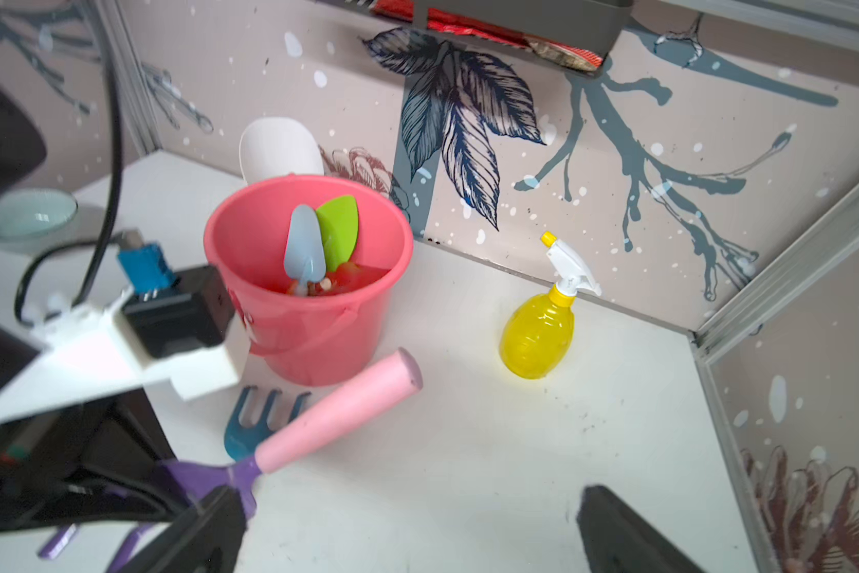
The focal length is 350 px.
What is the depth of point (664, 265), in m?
0.635
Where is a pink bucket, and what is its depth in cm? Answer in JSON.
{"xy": [315, 337], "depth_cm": 32.3}
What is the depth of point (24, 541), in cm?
30.8
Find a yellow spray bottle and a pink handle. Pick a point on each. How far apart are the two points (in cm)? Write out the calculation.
Yellow spray bottle: pixel (538, 330), depth ≈ 45.5 cm
Pink handle: pixel (391, 380), depth ≈ 18.3 cm
Gap in the image plane ≈ 17.7 cm
Depth gap = 45.5 - 18.3 = 27.2 cm
Distance = √(gap in the image plane² + depth gap²) = √(17.7² + 27.2²) = 32.5 cm
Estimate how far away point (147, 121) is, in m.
0.736
